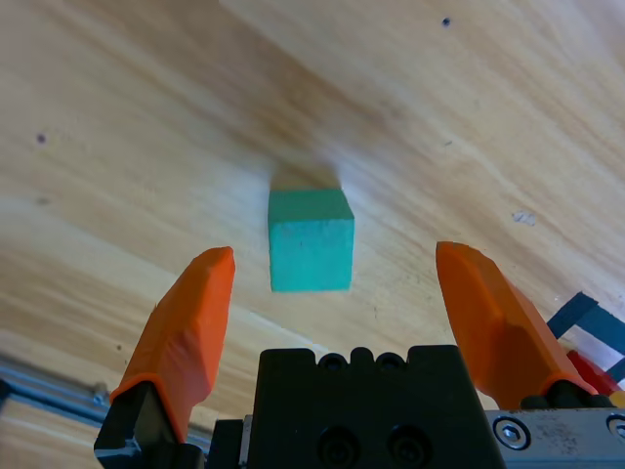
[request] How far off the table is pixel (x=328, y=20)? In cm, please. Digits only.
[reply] 0.0
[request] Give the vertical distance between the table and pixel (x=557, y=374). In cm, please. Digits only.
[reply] 14.5
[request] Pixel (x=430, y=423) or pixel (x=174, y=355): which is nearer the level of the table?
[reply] pixel (x=174, y=355)
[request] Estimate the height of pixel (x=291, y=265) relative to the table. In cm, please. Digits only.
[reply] 4.1
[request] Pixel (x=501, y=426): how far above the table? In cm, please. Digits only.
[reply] 15.6
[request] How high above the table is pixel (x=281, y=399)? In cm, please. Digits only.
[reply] 15.1
